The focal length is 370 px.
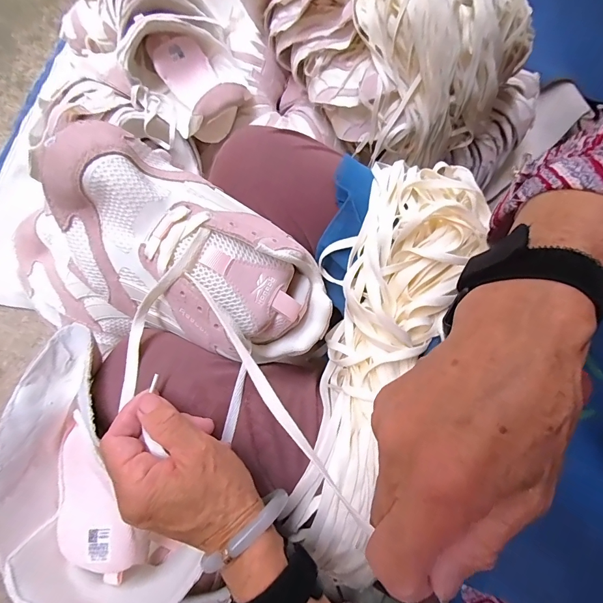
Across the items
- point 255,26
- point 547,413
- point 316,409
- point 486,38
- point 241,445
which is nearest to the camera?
point 547,413

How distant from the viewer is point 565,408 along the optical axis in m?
0.138

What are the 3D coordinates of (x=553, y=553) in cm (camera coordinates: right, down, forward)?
(12.9, 12.9, 18.7)

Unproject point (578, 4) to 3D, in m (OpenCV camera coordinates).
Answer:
(0.816, -0.874, 1.078)

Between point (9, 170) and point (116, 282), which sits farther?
point (9, 170)

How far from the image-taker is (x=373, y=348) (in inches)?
12.85

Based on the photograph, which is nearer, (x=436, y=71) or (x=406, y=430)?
(x=406, y=430)

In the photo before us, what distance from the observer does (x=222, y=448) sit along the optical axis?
0.777ft

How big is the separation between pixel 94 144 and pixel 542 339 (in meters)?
0.288

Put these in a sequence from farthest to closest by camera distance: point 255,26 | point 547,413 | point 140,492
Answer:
point 255,26 → point 140,492 → point 547,413

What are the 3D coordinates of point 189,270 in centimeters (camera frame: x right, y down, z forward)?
(-8.1, -2.2, 26.5)

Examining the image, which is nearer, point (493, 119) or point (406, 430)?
point (406, 430)

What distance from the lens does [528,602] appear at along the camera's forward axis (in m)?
0.188

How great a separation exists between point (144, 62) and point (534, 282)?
72.8 centimetres

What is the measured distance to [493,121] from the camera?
0.735 metres

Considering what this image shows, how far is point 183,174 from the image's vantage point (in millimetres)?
296

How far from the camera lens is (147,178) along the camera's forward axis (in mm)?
273

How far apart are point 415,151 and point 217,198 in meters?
0.451

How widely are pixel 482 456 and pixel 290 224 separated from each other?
0.829ft

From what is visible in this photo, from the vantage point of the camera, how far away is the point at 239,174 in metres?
0.322

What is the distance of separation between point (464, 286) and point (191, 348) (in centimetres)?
20.6

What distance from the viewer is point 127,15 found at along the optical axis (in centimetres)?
58.7

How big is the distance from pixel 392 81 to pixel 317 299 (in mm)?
419
